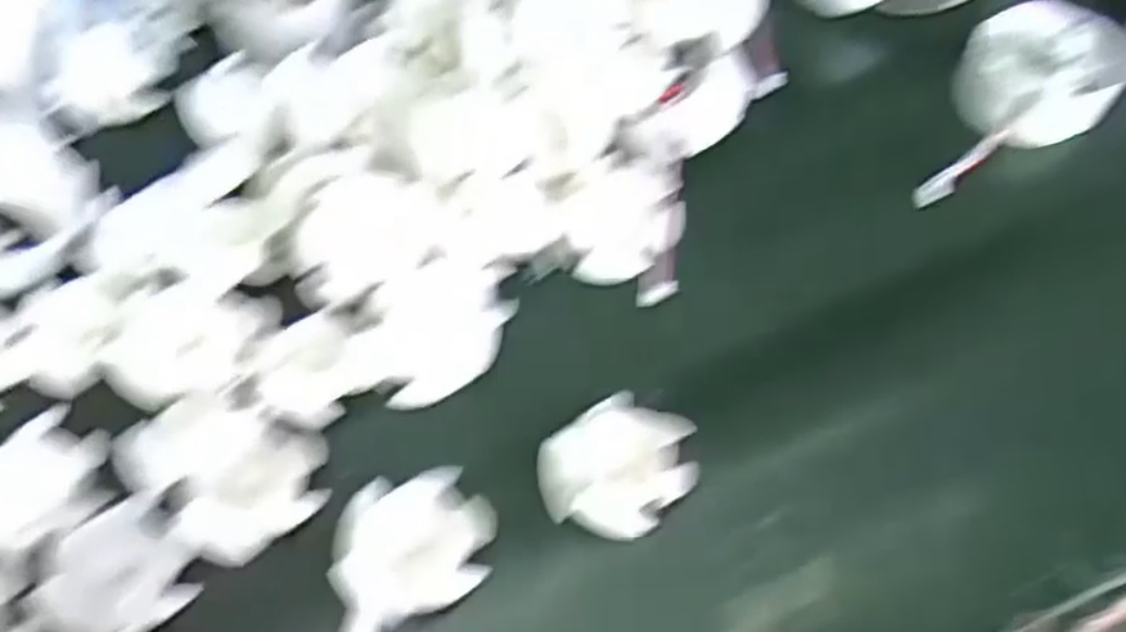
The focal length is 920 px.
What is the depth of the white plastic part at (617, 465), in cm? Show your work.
Edge pixels: (536, 467), (699, 467)
Physical size ≈ 5.1 cm
Size in the image = 699 − 536 = 163 px
Depth = focal length × physical size ÷ size in the image = 920 × 5.1 ÷ 163 = 28.8 cm
